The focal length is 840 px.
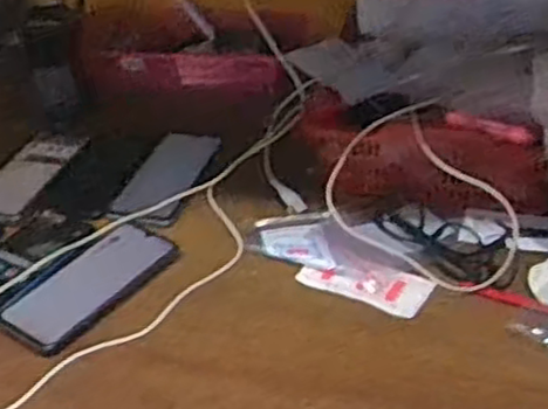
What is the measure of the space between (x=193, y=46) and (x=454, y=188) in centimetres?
39.6

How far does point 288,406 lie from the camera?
1.989 feet

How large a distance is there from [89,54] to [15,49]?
0.112 meters

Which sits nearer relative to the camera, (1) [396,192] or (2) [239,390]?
(2) [239,390]

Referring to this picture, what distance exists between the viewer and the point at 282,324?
69.1cm

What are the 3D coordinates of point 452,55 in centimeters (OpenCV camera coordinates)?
(17.7, -14.7, 85.7)

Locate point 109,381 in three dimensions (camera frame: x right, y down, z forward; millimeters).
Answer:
(-128, 138, 636)

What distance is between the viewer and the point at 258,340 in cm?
67.0

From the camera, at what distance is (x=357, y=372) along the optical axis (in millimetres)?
652

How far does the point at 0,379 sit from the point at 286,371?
24.2 centimetres

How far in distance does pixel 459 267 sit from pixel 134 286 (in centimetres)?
29.6

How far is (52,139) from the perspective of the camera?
3.210 feet

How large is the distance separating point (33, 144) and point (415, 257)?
472 millimetres

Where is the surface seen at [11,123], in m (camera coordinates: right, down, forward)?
(-0.321, -0.098, 1.027)

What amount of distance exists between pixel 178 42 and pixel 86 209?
271 mm

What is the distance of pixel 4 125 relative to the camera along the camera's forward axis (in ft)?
3.352

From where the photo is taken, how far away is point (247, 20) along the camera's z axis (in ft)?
3.236

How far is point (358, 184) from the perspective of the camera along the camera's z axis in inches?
31.26

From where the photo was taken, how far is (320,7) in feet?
3.104

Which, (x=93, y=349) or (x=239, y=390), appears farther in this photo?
(x=93, y=349)

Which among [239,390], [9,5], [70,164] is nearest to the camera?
[239,390]

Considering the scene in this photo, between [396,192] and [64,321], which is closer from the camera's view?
[64,321]

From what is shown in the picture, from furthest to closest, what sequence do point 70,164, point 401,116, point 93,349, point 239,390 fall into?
point 70,164
point 401,116
point 93,349
point 239,390
